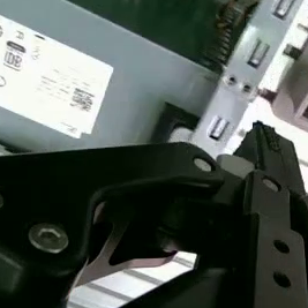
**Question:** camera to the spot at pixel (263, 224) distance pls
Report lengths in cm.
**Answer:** That's 9.6 cm.

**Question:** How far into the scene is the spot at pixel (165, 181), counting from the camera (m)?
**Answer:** About 0.106 m from the camera.

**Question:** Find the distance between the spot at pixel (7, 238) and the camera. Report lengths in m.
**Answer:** It's about 0.077 m away.

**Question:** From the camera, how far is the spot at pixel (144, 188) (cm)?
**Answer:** Around 10.3 cm.

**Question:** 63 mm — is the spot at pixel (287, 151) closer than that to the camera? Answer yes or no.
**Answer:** No

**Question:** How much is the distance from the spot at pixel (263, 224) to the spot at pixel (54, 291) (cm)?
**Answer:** Straight line: 4.5 cm.

